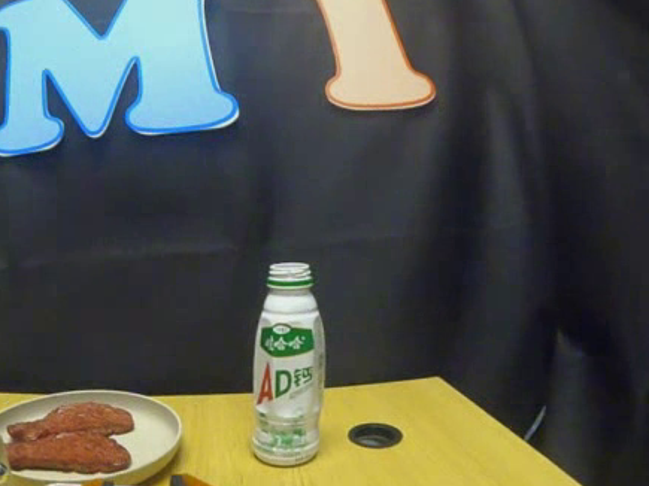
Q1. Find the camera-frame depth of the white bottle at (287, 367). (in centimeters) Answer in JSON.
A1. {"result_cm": 39.4}

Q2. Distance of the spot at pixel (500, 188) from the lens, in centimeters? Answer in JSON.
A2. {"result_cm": 68.8}

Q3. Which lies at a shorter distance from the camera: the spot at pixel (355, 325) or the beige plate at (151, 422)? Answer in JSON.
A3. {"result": "beige plate at (151, 422)"}

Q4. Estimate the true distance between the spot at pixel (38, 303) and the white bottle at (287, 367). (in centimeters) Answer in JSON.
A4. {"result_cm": 37.1}

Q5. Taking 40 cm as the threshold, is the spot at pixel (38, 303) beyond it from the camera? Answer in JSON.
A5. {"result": true}

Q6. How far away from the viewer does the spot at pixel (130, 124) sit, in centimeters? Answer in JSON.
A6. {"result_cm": 56.9}

